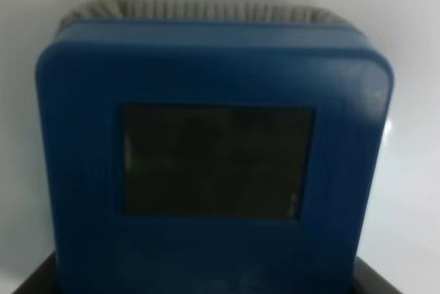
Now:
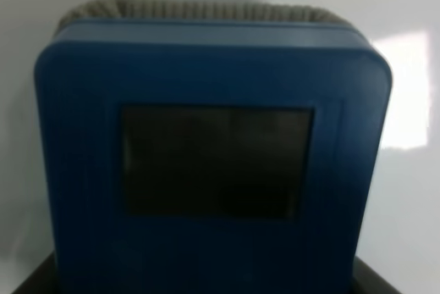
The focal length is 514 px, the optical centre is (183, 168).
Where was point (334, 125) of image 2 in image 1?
moved
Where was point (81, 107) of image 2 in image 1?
moved
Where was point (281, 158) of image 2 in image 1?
moved
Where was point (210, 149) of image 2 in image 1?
moved
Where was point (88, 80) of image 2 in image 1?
moved
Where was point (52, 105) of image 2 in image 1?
on the gripper
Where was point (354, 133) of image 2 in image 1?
moved
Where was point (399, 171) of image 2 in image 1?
out of view
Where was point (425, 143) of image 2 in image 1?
out of view
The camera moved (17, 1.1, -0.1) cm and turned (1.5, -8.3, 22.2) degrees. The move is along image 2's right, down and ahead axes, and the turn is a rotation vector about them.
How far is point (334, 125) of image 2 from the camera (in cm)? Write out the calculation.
Same point in image 1: it moved, so can't triangulate
Estimated depth ≈ 8.2 cm
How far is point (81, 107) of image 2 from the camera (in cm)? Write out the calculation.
Same point in image 1: it moved, so can't triangulate
Estimated depth ≈ 8.0 cm
